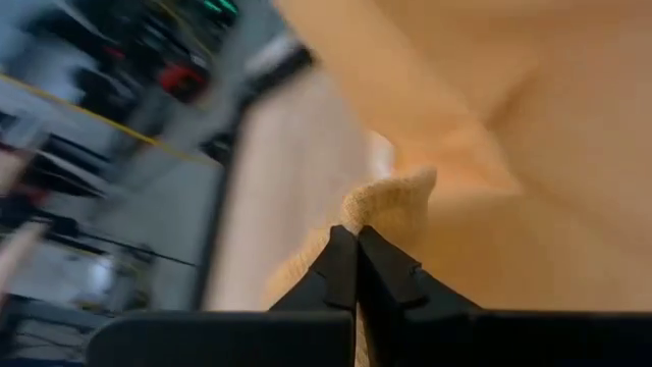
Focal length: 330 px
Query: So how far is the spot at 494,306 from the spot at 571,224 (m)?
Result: about 0.07 meters
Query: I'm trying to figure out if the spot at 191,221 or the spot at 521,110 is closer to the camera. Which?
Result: the spot at 521,110
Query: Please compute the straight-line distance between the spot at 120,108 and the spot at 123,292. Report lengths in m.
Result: about 2.93 meters
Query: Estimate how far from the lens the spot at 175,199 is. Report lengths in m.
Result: about 3.03 meters
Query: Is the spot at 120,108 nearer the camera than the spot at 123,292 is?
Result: nope
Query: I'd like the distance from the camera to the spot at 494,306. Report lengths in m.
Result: about 0.21 meters
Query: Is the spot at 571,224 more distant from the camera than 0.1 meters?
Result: yep
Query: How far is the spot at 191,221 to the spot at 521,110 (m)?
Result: about 2.68 meters
